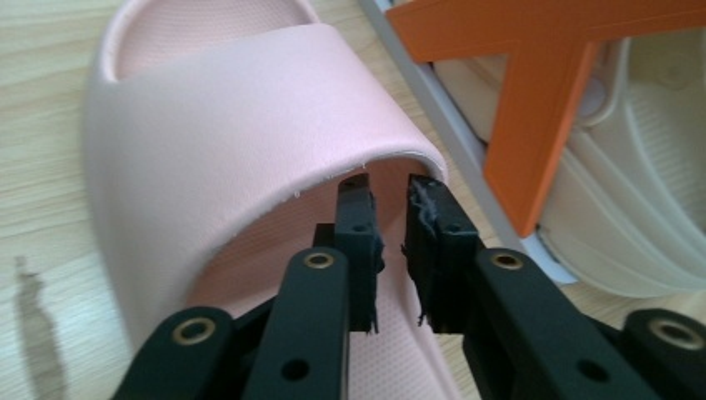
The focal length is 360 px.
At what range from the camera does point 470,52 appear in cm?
16.4

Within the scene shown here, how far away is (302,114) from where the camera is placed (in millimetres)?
95

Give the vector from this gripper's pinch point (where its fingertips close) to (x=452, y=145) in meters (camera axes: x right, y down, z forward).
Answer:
(0.043, -0.031, 0.082)

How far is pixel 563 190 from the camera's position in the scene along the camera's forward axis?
159mm

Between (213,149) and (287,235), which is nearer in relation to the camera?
(213,149)

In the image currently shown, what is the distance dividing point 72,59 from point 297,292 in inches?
6.42

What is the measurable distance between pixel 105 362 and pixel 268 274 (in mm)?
60

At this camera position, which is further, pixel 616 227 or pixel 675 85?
pixel 675 85

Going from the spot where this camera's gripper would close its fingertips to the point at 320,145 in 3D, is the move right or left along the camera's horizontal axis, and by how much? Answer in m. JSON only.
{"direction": "left", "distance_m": 0.018}

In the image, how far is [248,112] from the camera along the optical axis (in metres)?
0.095

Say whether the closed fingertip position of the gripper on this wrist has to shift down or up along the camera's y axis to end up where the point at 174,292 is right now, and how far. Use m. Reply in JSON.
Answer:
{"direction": "down", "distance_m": 0.017}

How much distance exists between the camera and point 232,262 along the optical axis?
5.38 inches

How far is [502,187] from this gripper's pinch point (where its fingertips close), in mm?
88

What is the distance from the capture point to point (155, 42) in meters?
0.146

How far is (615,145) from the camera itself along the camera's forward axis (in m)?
0.143

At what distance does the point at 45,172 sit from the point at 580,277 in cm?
23.3

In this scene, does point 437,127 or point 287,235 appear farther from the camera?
point 437,127

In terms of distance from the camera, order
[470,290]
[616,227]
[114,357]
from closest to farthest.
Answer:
[470,290] → [114,357] → [616,227]

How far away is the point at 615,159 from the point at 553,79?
0.042m

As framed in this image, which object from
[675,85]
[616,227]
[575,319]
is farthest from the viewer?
[675,85]

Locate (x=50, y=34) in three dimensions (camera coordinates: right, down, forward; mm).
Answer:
(-132, -72, 156)

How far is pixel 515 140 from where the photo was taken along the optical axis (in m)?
0.158

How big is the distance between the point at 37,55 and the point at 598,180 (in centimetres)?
24.0

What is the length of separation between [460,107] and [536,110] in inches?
2.01

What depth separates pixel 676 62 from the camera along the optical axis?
6.89 inches

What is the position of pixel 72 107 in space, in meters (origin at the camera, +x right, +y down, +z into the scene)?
(-0.115, -0.038, 0.147)

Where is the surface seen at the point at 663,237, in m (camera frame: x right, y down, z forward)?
(0.120, 0.014, 0.138)
